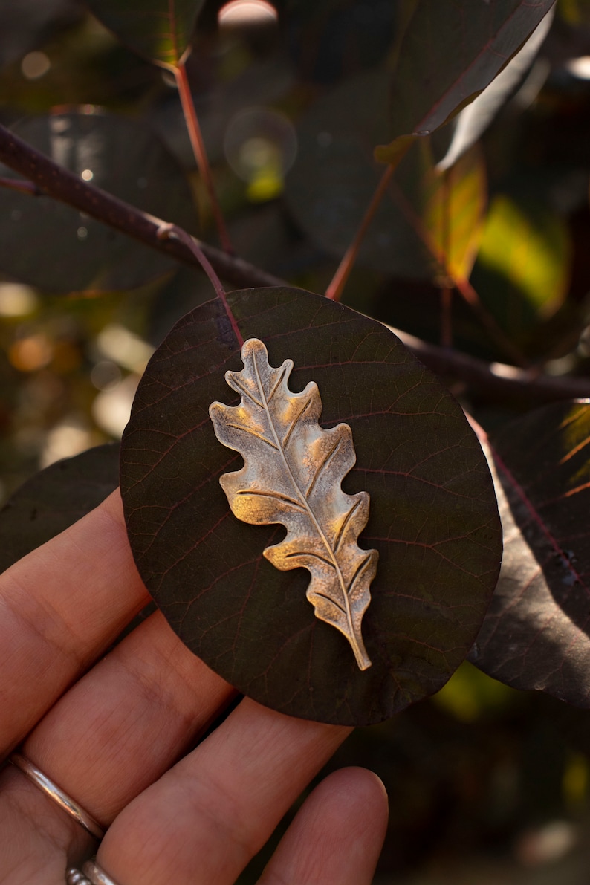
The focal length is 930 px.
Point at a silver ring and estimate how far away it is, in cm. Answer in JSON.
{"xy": [57, 795], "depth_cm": 16.0}
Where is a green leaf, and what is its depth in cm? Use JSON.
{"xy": [390, 469], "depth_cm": 14.0}
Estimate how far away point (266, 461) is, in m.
0.140
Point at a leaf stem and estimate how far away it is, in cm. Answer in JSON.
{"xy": [201, 151], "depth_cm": 18.0}
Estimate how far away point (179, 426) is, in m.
0.139
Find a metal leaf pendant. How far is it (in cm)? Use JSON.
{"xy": [299, 490], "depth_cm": 14.0}
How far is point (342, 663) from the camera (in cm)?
13.8
